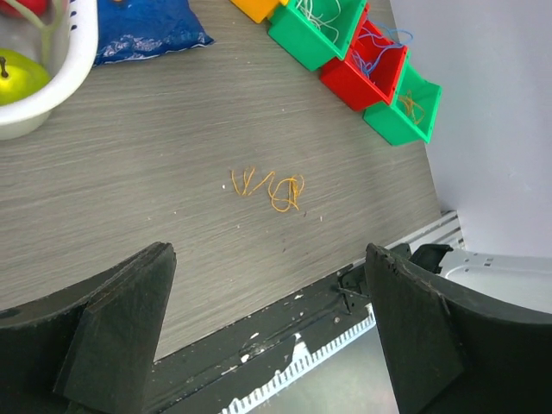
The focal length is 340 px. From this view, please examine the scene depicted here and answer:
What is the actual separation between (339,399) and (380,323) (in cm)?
52.9

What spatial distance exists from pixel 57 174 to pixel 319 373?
47.5 centimetres

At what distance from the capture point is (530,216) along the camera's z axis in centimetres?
69.1

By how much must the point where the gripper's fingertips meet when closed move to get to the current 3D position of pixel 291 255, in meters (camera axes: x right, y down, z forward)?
(0.026, 0.057, 0.397)

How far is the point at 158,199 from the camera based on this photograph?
44.1 centimetres

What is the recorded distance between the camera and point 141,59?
421mm

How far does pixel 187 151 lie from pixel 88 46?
0.202 meters

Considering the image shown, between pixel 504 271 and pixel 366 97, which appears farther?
pixel 366 97

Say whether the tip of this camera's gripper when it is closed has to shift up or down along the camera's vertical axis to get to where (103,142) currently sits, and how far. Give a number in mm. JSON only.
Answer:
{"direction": "up", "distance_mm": 99}

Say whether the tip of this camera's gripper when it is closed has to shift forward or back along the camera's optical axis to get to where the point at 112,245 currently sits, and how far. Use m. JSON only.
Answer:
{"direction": "forward", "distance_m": 0.257}

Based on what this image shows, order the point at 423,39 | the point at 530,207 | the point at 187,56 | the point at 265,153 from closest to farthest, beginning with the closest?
the point at 187,56 < the point at 265,153 < the point at 530,207 < the point at 423,39

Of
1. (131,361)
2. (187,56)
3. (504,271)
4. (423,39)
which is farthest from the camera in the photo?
(423,39)

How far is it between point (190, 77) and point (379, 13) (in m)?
0.489

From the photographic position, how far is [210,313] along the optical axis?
0.464 metres

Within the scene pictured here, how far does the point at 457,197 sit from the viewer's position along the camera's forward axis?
2.630 feet

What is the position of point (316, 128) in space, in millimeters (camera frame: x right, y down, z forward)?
(71, -141, 599)

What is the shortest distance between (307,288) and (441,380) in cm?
48.4

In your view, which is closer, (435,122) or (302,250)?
(302,250)

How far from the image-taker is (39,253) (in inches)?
14.42

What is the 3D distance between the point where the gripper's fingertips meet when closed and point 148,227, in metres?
0.324

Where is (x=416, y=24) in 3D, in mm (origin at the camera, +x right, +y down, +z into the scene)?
(317, -419, 762)

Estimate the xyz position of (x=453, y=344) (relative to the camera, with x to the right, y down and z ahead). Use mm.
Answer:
(40, 31, 76)

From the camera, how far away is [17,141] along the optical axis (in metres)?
0.365

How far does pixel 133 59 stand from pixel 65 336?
426 millimetres

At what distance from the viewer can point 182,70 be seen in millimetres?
473

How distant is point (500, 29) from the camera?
64.1 cm

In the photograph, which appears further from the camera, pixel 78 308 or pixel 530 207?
pixel 530 207
